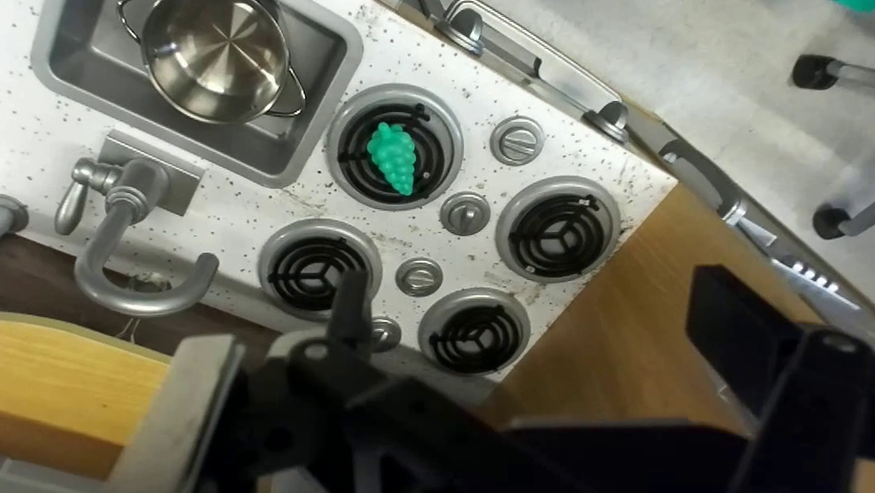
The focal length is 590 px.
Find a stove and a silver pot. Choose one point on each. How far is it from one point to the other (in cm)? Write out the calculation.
Stove: pixel (407, 233), depth ≈ 62.4 cm
Silver pot: pixel (215, 51), depth ≈ 55.9 cm
Difference across the image ≈ 25.0 cm
Depth difference = 62.4 - 55.9 = 6.5 cm
Distance = √(difference across the image² + depth difference²) = √(25.0² + 6.5²) = 25.8 cm
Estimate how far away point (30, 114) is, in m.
0.543
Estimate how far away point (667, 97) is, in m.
1.174
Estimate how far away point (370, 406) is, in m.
0.092
